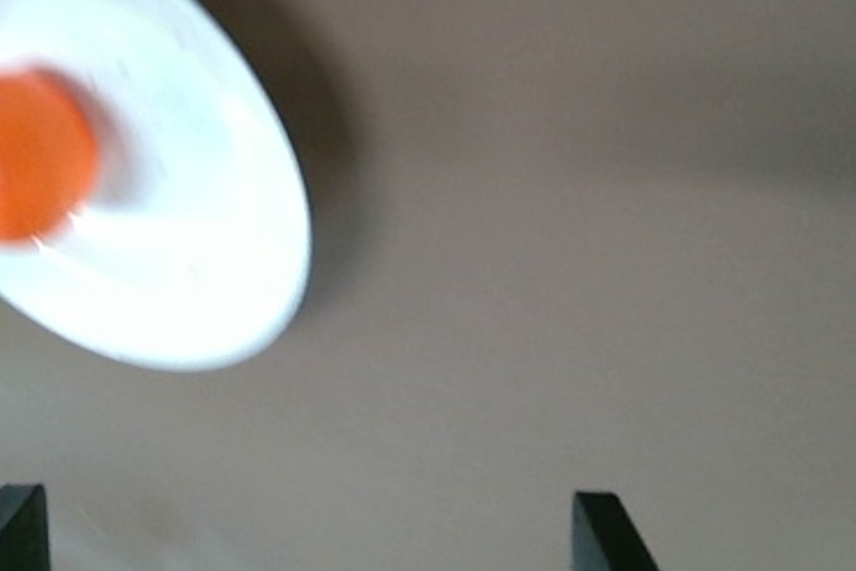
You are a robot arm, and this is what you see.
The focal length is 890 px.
To drag the orange at (x=10, y=155) toward the middle of the image, which side of it do you hold, right or left?
Answer: right
Answer true or false: in the wrist camera view, the gripper is to the left of the orange at (x=10, y=155).
Answer: false
Is the horizontal gap from the plate at (x=185, y=245) to the right edge bigger than half the image width?
Answer: yes
Suppose someone pokes the plate at (x=185, y=245) so it slides left in the picture; does it go away from the centre or toward the centre of the frame?
Answer: away from the centre
